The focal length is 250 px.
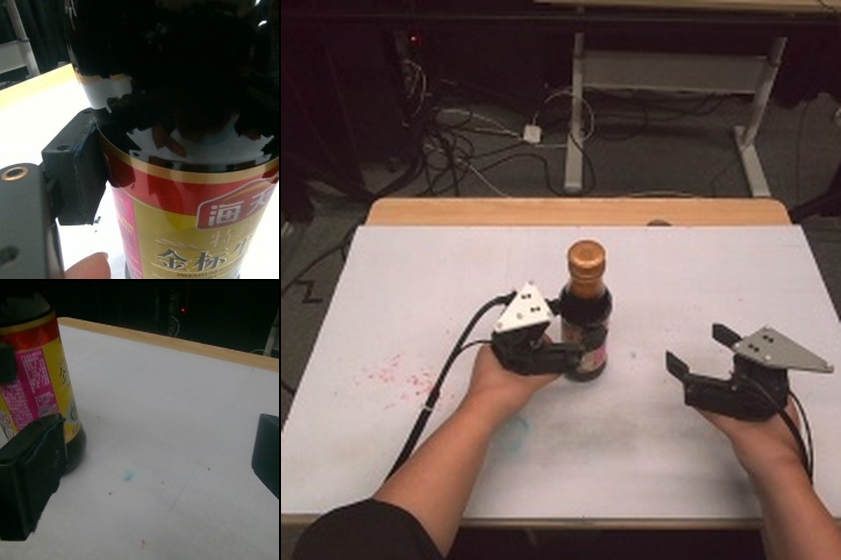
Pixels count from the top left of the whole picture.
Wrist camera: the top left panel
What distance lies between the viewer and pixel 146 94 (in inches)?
2.35

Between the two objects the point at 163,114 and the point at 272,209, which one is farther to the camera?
the point at 272,209

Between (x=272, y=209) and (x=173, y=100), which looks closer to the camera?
(x=173, y=100)

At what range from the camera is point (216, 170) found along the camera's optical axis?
0.068 metres

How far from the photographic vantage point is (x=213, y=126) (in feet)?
0.194

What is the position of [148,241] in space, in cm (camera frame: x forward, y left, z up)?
(9.2, -0.3, -3.7)

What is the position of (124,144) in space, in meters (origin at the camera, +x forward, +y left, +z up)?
(0.074, 0.004, -0.002)

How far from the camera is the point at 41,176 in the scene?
7.8 cm

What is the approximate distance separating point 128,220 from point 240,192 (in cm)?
4.2

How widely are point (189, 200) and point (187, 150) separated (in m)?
0.019

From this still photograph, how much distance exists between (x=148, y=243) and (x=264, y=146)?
5.5 centimetres

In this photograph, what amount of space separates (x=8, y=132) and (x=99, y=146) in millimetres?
323

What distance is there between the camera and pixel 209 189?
2.82 inches

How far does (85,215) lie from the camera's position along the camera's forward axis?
0.086 m

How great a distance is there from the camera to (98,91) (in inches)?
2.70

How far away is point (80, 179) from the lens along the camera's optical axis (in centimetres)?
8.3

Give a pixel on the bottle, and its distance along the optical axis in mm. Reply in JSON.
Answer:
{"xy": [192, 116], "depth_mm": 59}

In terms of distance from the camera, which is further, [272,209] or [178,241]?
[272,209]
